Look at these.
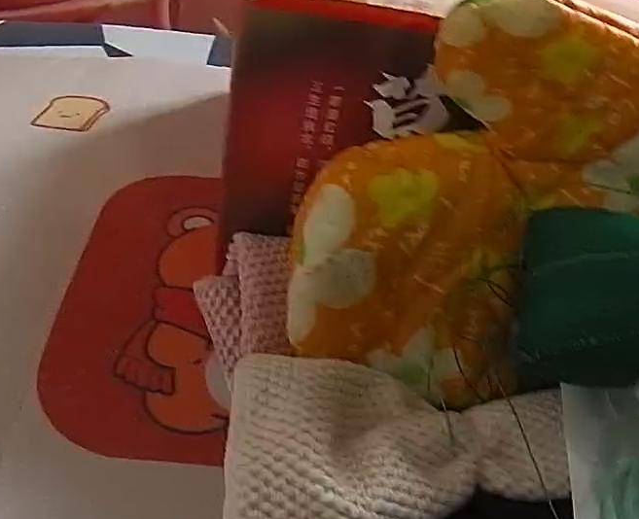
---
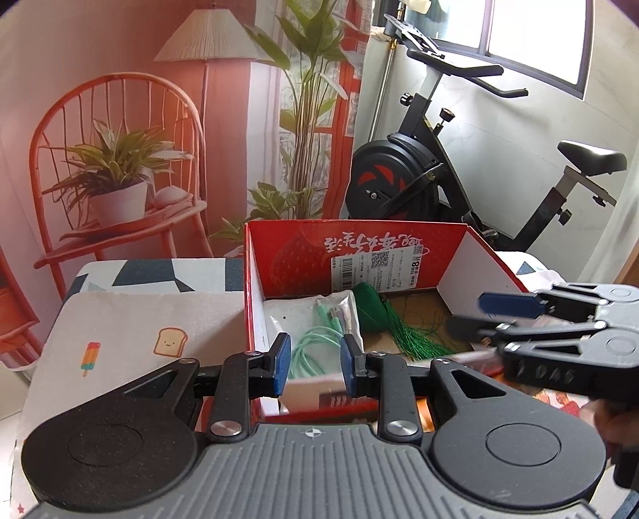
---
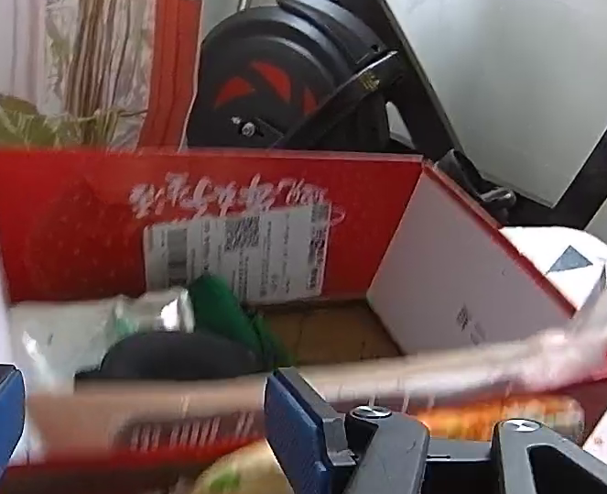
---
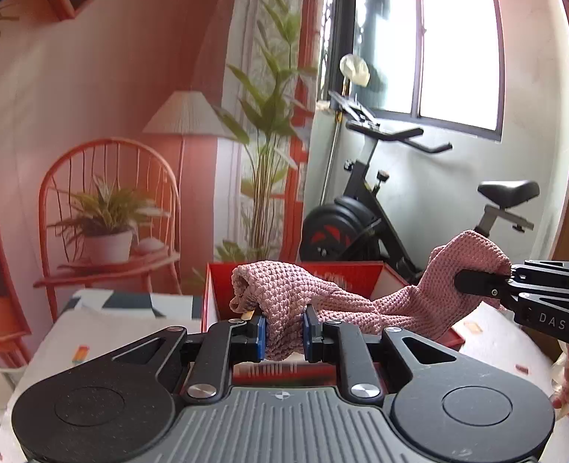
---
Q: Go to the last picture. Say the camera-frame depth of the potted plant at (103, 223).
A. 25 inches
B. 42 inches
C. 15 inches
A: A
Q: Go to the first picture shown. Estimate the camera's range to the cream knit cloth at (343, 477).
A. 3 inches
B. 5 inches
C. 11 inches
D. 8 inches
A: D
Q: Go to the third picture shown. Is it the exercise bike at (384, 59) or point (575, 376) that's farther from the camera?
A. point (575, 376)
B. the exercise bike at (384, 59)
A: B
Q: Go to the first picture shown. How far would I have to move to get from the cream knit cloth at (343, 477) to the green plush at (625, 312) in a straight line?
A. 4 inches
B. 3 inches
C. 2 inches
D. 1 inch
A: A
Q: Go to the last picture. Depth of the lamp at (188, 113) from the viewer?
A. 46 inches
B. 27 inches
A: B
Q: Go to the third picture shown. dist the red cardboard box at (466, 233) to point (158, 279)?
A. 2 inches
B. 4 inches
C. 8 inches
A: C
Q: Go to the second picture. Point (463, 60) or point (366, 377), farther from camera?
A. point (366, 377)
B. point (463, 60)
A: B
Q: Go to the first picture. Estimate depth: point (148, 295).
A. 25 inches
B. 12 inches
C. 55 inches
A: B
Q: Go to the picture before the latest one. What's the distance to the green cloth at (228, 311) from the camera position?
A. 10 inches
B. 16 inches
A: B
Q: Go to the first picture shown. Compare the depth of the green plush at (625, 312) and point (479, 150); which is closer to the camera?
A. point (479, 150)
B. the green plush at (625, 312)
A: B
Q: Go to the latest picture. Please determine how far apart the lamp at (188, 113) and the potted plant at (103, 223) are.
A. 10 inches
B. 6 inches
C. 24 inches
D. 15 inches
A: D
